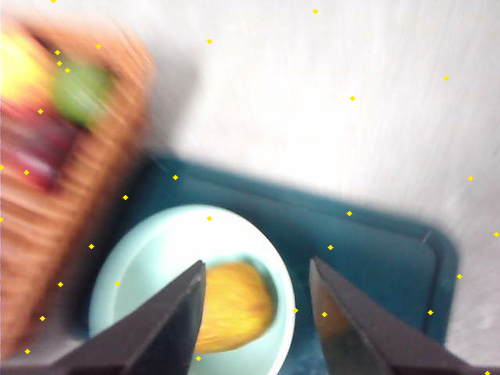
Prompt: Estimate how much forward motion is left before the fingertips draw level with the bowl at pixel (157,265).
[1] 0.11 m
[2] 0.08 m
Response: [1] 0.11 m

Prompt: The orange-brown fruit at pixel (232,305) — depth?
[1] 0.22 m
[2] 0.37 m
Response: [1] 0.22 m

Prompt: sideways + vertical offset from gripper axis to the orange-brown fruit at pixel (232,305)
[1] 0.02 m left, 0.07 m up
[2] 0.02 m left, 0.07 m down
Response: [2] 0.02 m left, 0.07 m down

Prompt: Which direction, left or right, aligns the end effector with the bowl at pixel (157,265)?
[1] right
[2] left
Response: [2] left

